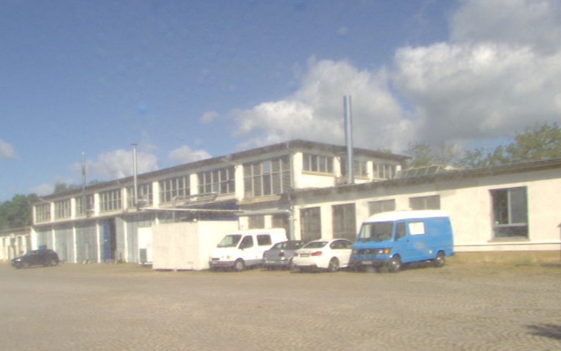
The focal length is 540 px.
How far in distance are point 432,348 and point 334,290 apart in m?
7.51

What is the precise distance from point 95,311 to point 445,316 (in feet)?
24.0

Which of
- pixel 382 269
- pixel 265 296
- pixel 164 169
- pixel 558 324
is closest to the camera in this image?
pixel 558 324

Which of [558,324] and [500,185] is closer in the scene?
[558,324]

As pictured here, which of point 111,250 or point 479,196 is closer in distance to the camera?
point 479,196

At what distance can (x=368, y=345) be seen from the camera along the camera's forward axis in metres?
7.75

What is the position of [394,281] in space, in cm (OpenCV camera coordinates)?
(359, 328, 1763)

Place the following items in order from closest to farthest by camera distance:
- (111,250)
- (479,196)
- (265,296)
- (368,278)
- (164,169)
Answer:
(265,296)
(368,278)
(479,196)
(164,169)
(111,250)

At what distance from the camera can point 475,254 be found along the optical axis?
26.5 meters

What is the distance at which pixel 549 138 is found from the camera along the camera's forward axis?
2879 inches

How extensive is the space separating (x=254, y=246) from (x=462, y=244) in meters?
10.0

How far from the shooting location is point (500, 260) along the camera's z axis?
25.7 m

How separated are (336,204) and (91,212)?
95.1ft

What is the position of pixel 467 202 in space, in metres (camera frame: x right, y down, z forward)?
(8.67, 1.30, 26.92)

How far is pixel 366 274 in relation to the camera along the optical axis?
22.0 metres

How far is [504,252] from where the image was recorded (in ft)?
84.2

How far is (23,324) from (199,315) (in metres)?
3.45

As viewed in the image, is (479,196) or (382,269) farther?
(479,196)

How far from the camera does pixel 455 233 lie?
2714cm

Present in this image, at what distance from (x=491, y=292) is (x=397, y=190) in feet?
49.8

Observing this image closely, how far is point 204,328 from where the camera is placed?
8883 mm

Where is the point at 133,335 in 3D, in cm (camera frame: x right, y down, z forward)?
(-235, 246, 828)

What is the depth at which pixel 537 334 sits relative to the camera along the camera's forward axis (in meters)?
8.69
